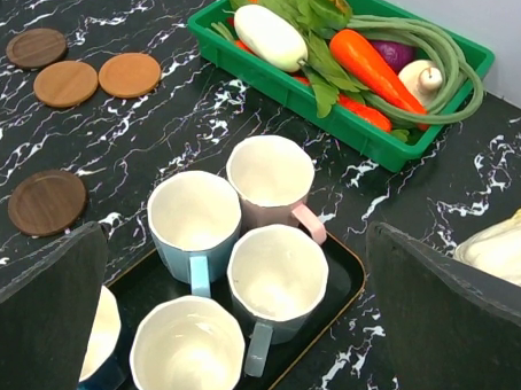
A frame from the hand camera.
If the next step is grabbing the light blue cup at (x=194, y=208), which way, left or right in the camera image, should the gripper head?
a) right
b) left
b)
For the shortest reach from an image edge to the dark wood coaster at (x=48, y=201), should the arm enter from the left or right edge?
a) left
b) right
a)
